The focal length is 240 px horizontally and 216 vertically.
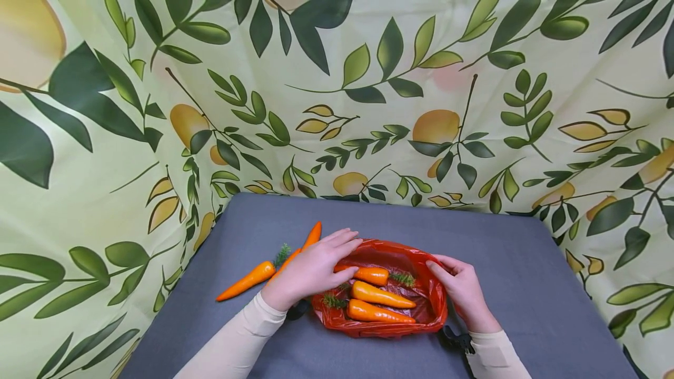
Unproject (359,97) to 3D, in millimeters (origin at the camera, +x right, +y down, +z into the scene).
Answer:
(50, -218, 517)

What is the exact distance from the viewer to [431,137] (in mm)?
572

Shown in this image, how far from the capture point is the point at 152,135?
0.431 m

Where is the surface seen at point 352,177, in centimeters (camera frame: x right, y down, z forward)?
(5.0, -4.3, 73.8)

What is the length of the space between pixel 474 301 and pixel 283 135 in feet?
1.867

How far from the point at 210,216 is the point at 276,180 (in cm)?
22.7

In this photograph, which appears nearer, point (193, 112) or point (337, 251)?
point (337, 251)

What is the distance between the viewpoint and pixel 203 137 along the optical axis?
640 millimetres

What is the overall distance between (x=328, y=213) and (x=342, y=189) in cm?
9.8

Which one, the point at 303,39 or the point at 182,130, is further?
the point at 182,130

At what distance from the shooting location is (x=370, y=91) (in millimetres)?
503

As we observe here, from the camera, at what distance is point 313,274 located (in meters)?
0.428

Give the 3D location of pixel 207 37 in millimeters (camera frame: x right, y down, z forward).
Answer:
(-231, -307, 441)

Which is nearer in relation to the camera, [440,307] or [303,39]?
[303,39]

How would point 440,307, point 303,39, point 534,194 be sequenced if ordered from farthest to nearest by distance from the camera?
point 534,194, point 440,307, point 303,39

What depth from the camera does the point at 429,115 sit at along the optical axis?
53.3cm

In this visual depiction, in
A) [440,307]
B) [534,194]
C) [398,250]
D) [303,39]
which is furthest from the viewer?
[534,194]

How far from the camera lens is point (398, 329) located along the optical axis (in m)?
0.467

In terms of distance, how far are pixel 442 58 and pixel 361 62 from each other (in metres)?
0.146

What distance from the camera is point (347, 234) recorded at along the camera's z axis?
515 mm

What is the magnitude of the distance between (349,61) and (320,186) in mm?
420

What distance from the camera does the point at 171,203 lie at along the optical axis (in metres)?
0.424

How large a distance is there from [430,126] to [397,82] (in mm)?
138
